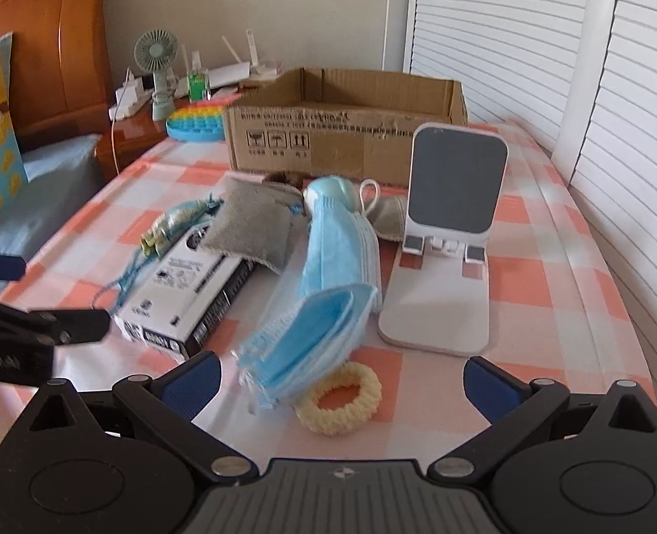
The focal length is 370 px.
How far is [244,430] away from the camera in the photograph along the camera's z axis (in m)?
0.19

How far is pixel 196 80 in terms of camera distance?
0.80m

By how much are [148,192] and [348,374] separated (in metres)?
0.33

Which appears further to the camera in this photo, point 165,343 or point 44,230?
point 44,230

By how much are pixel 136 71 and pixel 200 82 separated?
335mm

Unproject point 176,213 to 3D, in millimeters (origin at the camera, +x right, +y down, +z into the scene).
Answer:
(-133, -47, 312)

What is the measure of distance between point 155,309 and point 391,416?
0.543ft

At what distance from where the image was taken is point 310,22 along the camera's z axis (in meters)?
0.94

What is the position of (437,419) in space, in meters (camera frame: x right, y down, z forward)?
(0.060, 0.085, 0.194)

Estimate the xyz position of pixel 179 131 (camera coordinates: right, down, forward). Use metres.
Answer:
(-0.221, -0.200, 0.505)

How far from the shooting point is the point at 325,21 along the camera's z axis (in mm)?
950

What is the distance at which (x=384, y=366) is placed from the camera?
0.733 ft

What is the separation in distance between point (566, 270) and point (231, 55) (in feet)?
3.42

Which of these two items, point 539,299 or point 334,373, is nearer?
point 334,373

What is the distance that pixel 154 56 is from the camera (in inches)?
26.85

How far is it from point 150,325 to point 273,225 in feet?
0.40

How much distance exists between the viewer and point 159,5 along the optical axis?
80.9cm

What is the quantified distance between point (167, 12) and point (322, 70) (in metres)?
0.68

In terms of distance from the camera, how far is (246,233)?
0.927ft

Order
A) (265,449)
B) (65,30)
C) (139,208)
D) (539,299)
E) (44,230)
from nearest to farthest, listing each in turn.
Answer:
1. (265,449)
2. (539,299)
3. (139,208)
4. (44,230)
5. (65,30)

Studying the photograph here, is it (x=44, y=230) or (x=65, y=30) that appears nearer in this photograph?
(x=44, y=230)

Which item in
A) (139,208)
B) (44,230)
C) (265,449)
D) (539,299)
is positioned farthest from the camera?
(44,230)

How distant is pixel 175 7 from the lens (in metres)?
0.83
